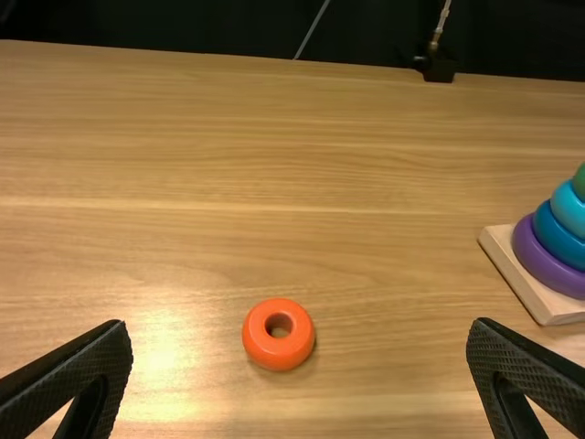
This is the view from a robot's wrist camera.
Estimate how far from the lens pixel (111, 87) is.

448 mm.

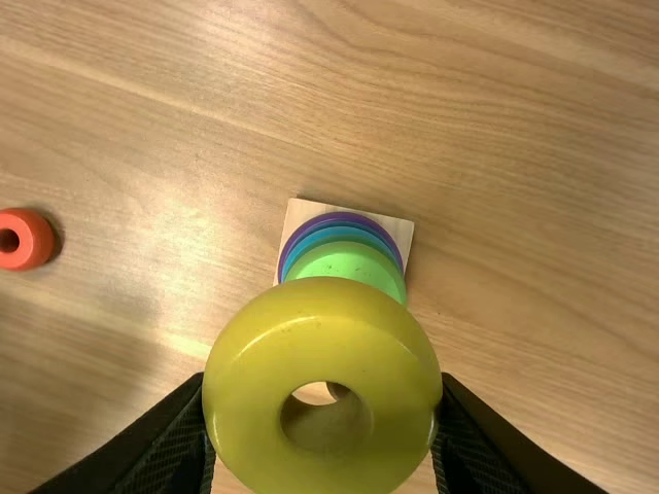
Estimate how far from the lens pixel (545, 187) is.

272 mm.

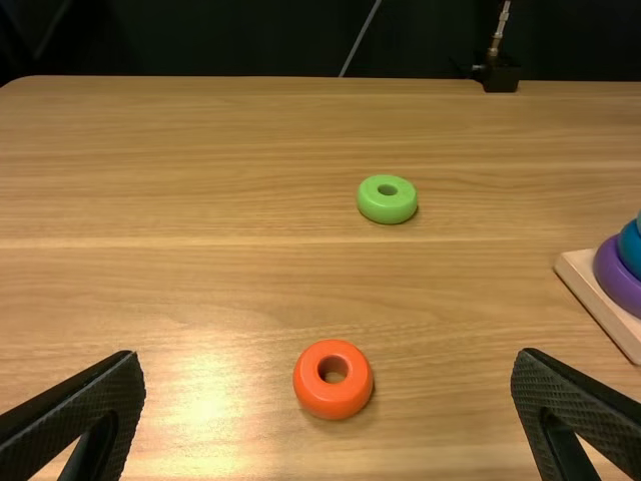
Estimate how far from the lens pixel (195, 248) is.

305 mm.

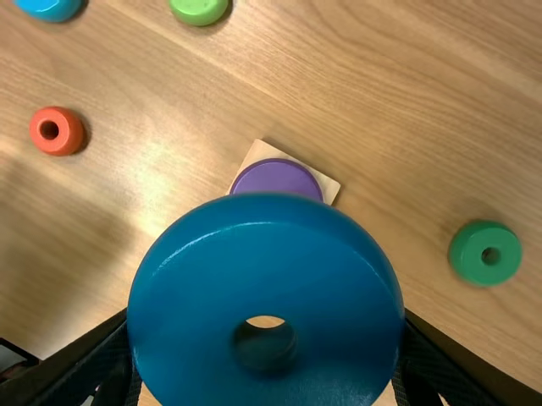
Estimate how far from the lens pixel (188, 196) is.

306 mm.

